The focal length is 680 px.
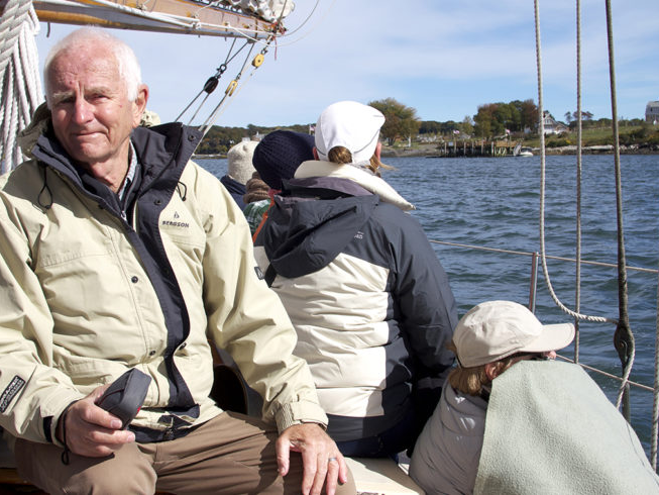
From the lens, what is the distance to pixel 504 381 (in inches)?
78.0

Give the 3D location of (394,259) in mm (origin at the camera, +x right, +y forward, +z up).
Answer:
(210, 2189, -38)

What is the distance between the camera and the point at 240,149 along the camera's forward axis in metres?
4.50

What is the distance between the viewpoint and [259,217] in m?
3.55

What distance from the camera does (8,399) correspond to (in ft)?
5.15

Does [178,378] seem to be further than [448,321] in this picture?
No

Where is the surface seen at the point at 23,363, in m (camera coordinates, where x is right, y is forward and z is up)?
(-0.71, 1.58, -0.27)

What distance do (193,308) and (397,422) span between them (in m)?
0.85

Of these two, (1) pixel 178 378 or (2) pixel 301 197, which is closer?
(1) pixel 178 378

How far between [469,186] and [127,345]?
107 ft

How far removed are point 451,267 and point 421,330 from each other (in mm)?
8833

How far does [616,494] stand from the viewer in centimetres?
175

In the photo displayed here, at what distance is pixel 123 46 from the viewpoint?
184 centimetres

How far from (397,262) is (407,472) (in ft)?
2.44

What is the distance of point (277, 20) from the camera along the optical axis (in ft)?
23.8

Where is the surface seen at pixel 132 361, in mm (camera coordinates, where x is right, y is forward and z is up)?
(-509, 1754, -294)

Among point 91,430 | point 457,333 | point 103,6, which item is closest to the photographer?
point 91,430

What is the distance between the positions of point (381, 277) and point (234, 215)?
1.74 feet

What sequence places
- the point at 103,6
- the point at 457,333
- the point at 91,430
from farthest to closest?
the point at 103,6 > the point at 457,333 > the point at 91,430

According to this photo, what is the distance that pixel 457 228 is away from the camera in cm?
1666

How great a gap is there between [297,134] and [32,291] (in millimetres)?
1634

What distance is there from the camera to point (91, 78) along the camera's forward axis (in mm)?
1780

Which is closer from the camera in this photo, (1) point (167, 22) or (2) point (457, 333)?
(2) point (457, 333)
